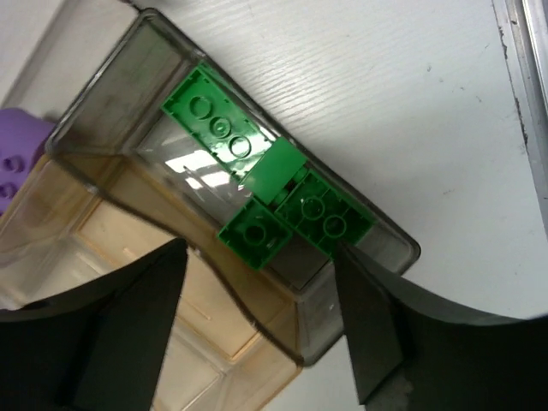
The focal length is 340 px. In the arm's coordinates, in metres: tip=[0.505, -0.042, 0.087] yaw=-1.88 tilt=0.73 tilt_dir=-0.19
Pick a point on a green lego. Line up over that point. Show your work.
Green lego: at (255, 235)
Spot straight below the gripper: (270, 227)
Gap right in the image ≈ -0.009 m
Gap up in the image ≈ -0.005 m
Image right, in the arm's axes = (cos(yaw), sin(yaw)) = (cos(-1.88), sin(-1.88)) = (-0.304, -0.953)
Image up, in the arm's axes = (-sin(yaw), cos(yaw)) = (0.953, -0.304)
Move = gap right × image right + gap up × image up = -0.009 × (-0.304, -0.953) + (-0.005) × (0.953, -0.304) = (-0.002, 0.010) m
Goal = tip + move = (0.505, -0.042) + (-0.002, 0.010) = (0.503, -0.032) m
Distance to move = √((-0.002)² + 0.010²) = 0.010 m
Lined up before moving (within 0.02 m)? 0.010 < 0.02, so yes
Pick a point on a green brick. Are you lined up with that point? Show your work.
Green brick: at (280, 163)
Spot straight below the gripper: (270, 227)
Gap right in the image ≈ 0.005 m
Gap up in the image ≈ 0.036 m
Image right, in the arm's axes = (cos(yaw), sin(yaw)) = (cos(-1.88), sin(-1.88)) = (-0.304, -0.953)
Image up, in the arm's axes = (-sin(yaw), cos(yaw)) = (0.953, -0.304)
Move = gap right × image right + gap up × image up = 0.005 × (-0.304, -0.953) + 0.036 × (0.953, -0.304) = (0.033, -0.016) m
Goal = tip + move = (0.505, -0.042) + (0.033, -0.016) = (0.538, -0.058) m
Distance to move = √(0.033² + (-0.016)²) = 0.037 m
Lined up (within 0.02 m)? 0.037 ≥ 0.02, so no
